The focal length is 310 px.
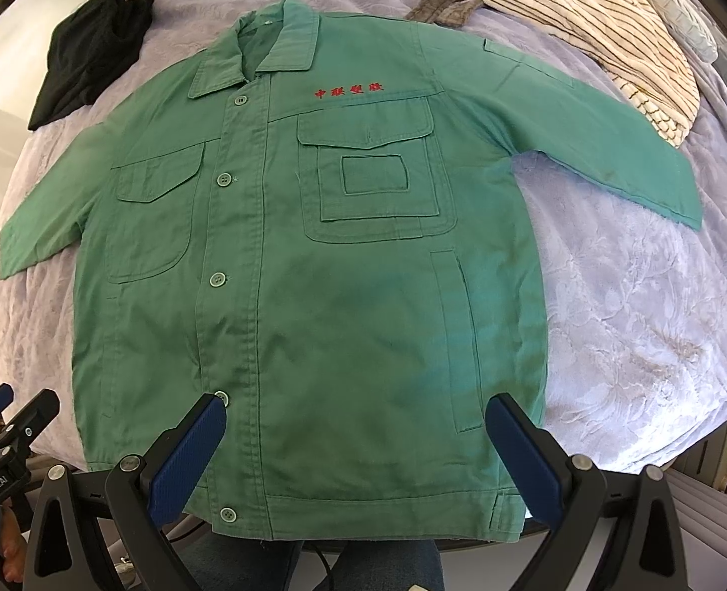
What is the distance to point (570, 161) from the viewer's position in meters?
0.252

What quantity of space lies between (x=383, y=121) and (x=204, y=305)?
0.239 meters

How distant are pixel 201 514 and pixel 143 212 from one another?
1.016 feet

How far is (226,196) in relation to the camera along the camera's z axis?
0.267 metres

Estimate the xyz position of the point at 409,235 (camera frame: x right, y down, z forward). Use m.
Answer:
(0.038, -0.049, 0.249)

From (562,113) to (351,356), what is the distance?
357mm

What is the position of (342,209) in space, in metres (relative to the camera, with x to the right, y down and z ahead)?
(-0.017, -0.073, 0.255)

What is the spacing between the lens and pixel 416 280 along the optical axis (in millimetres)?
241

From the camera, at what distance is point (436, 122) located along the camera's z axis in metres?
0.262

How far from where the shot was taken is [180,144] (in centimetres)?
27.6

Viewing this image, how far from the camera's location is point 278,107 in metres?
0.271

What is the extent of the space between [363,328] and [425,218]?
105mm

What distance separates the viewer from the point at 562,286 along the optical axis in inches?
9.63

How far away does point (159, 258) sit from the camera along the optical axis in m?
0.264

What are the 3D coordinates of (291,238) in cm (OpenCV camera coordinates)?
(-6.1, -4.9, 25.6)

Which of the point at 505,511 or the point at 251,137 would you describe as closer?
the point at 505,511

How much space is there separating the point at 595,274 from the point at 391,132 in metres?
0.242

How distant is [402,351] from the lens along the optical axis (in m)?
0.230

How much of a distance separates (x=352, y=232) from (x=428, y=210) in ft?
0.221

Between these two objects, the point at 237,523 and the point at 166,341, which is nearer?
the point at 237,523
